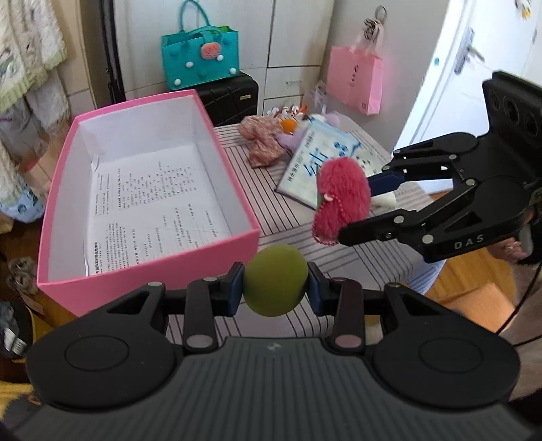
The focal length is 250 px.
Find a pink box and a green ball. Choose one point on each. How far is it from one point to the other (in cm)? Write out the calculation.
Pink box: pixel (106, 207), depth ≈ 31.5 cm
Green ball: pixel (277, 273), depth ≈ 12.6 cm
Gap across the image ≈ 25.1 cm
Depth gap = 31.5 − 12.6 = 18.9 cm
Total distance = √(gap across the image² + depth gap²) = √(25.1² + 18.9²) = 31.4 cm
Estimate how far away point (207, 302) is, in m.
0.085
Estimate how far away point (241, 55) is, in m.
1.021
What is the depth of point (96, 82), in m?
0.883
